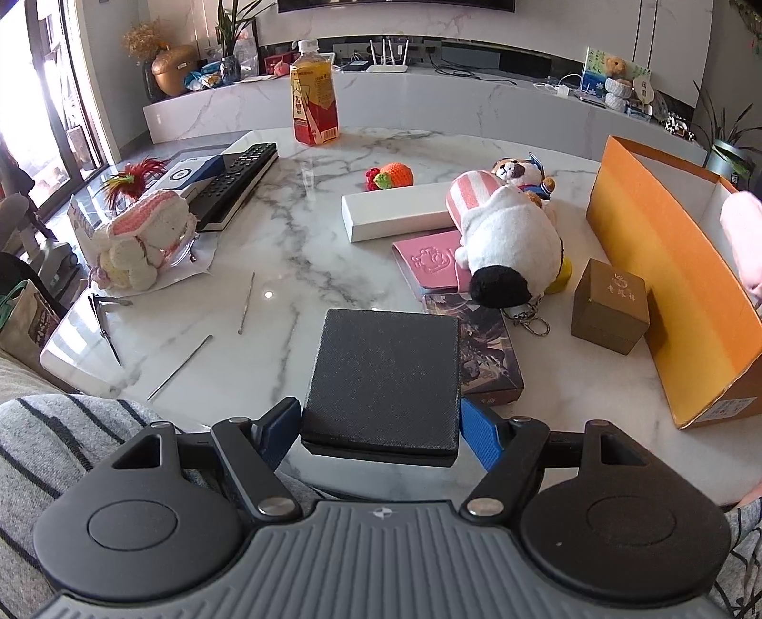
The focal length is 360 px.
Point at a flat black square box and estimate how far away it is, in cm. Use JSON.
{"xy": [386, 371], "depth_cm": 14.6}
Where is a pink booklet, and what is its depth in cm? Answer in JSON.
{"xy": [429, 262], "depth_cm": 29.4}
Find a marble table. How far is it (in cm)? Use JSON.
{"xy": [296, 246], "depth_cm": 34.4}
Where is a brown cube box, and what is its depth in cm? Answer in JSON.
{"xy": [608, 307], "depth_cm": 22.8}
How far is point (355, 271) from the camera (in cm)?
31.8
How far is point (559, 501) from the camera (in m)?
0.06
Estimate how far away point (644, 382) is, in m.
0.23
